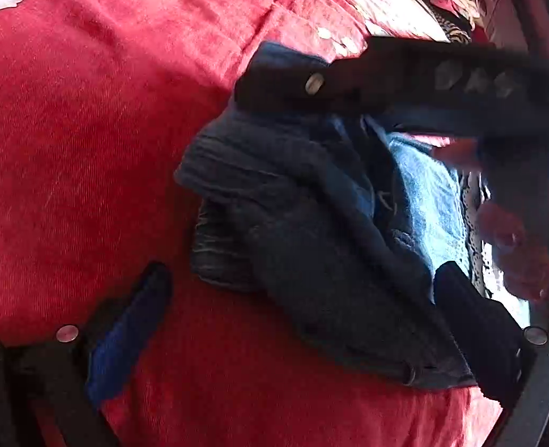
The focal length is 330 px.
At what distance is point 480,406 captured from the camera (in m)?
0.17

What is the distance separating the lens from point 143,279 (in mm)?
95

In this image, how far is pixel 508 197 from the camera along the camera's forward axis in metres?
0.09

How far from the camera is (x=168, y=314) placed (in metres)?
0.10

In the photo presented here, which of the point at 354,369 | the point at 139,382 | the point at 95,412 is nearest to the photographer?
the point at 95,412

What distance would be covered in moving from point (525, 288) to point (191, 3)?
0.800 feet

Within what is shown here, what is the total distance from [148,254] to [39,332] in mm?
47

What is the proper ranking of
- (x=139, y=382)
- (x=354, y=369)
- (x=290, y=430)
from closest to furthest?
(x=139, y=382)
(x=290, y=430)
(x=354, y=369)

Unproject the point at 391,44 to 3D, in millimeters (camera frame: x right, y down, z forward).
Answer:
(29, -44, 69)

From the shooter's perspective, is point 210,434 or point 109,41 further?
point 109,41

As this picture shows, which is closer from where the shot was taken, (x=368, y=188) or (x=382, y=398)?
(x=368, y=188)

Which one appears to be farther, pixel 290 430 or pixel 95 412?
pixel 290 430

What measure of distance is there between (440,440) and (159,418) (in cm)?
15.8

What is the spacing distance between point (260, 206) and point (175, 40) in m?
0.11

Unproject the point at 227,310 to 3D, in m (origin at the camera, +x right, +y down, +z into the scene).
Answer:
(-0.017, 0.031, 0.113)

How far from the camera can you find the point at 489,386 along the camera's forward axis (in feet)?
0.21

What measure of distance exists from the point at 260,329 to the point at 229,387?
0.03m

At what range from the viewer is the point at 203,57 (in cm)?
15.7

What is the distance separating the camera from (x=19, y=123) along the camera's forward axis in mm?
87

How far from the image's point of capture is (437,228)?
0.556ft

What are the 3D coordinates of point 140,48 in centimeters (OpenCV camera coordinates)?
(-6.6, -8.1, 13.2)

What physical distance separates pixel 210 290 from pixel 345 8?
35.1cm

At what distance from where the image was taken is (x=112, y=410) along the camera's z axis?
80 mm
